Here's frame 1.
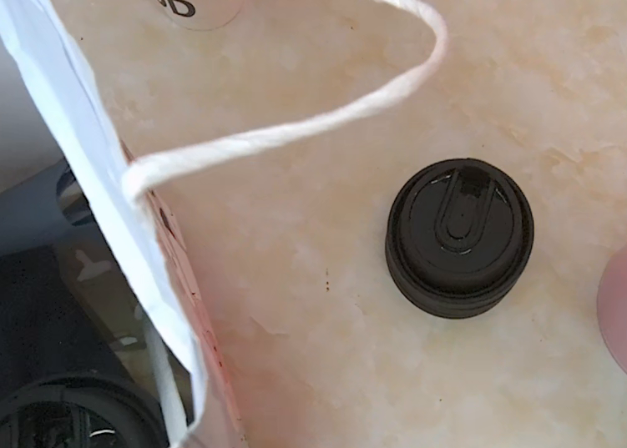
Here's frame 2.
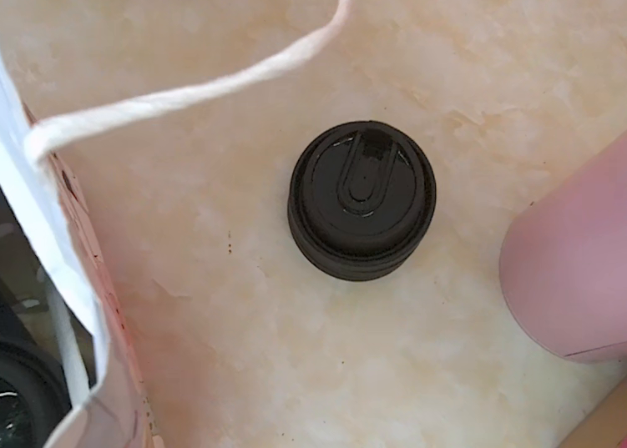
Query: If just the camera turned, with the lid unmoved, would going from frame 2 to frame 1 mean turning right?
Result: no
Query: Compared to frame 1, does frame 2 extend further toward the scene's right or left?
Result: right
